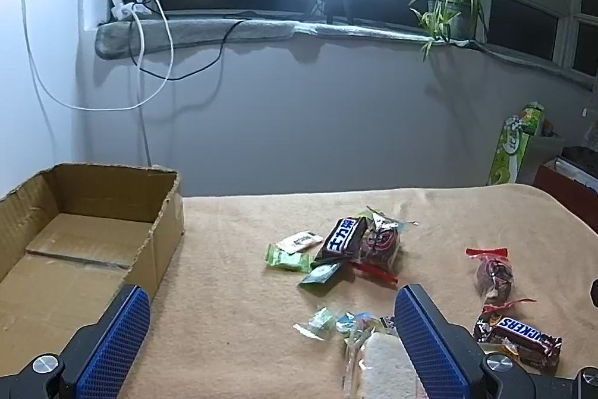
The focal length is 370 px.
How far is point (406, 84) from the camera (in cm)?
81.9
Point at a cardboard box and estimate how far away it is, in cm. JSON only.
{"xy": [36, 271], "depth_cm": 28.6}
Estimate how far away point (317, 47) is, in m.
0.754
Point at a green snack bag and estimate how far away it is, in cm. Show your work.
Location: (277, 257)
Edges: (265, 254), (311, 262)
Span in the image = sqrt((311 - 265)^2 + (262 - 254)^2) = 47 px
Real span ≈ 4.3 cm
Depth = focal length * real span / span in the image = 370 * 4.3 / 47 = 33.9 cm
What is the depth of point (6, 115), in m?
0.411
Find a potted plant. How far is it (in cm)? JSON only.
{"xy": [456, 11], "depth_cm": 69.7}
